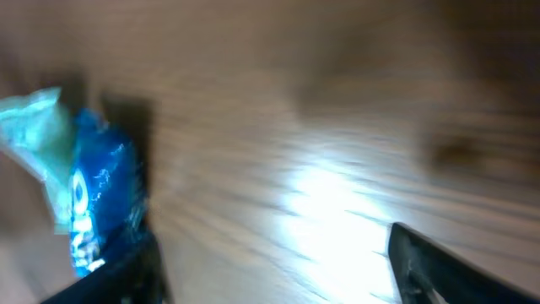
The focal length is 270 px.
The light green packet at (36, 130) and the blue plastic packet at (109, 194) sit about 0.074 m from each other.
